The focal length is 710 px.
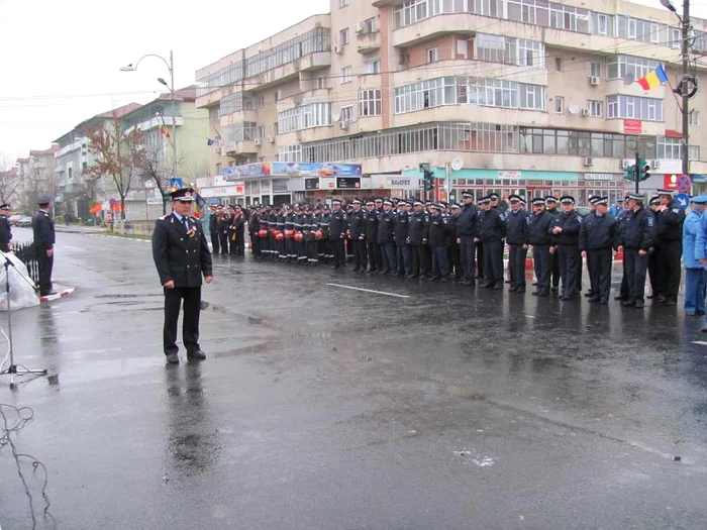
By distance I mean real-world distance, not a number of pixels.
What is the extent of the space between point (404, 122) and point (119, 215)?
40150 mm

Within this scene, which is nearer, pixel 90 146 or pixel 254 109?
pixel 90 146

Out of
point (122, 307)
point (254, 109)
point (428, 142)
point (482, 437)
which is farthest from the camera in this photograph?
point (254, 109)

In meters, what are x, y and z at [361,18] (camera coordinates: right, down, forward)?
(0.59, -19.22, 55.47)

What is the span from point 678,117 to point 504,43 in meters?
24.1

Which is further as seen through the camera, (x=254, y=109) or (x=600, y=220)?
(x=254, y=109)

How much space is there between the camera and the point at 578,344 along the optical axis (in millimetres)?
9531

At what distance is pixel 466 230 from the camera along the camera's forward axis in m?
16.5

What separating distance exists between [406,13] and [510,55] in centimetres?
807

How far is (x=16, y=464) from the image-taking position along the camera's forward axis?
213 inches

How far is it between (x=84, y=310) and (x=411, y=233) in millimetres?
8110

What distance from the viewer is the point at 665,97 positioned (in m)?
63.8

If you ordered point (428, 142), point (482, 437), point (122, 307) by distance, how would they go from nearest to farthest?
point (482, 437)
point (122, 307)
point (428, 142)

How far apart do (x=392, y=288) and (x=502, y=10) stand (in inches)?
1581

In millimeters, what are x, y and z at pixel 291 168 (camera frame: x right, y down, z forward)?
(-4020, -6274, 46031)

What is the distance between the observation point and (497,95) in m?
50.6

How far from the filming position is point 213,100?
3054 inches

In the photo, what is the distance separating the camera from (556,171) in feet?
180

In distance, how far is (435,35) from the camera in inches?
1939

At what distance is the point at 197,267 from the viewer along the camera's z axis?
9.02 meters

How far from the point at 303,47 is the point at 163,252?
5621 centimetres

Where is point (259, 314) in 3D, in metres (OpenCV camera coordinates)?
(-1.67, 0.87, 12.57)

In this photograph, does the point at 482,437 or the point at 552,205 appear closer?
the point at 482,437
